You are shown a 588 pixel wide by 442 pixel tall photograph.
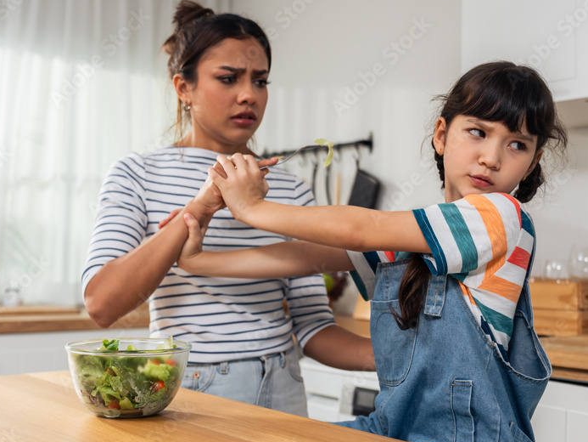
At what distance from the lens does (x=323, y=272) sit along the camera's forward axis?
42.7 inches

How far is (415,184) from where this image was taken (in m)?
2.64

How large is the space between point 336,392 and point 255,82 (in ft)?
4.36

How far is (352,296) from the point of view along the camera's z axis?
2.86 meters

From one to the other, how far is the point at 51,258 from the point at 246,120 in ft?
7.10

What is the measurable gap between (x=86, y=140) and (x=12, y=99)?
14.5 inches

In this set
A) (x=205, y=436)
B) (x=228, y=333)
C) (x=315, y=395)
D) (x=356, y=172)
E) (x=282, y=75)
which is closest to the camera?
(x=205, y=436)

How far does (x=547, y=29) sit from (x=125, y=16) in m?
2.17

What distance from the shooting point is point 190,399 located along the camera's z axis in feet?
3.16

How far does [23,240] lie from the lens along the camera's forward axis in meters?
3.01

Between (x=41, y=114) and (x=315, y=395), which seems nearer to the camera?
(x=315, y=395)

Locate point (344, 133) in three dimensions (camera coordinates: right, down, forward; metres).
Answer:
(0.23, -0.39, 2.99)

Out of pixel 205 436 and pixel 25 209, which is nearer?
pixel 205 436

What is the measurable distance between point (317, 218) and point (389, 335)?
0.20 meters

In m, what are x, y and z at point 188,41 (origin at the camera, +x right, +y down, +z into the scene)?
(-0.19, -0.33, 1.24)

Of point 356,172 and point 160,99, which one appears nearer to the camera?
point 356,172

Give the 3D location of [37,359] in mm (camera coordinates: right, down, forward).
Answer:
(-922, 499, 2480)

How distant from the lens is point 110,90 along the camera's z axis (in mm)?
3277

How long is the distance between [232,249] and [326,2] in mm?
2243

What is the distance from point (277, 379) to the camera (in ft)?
3.73

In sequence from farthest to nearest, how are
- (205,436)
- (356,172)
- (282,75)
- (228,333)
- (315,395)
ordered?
(282,75)
(356,172)
(315,395)
(228,333)
(205,436)

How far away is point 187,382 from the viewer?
1110 mm

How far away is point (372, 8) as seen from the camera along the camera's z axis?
9.45 feet
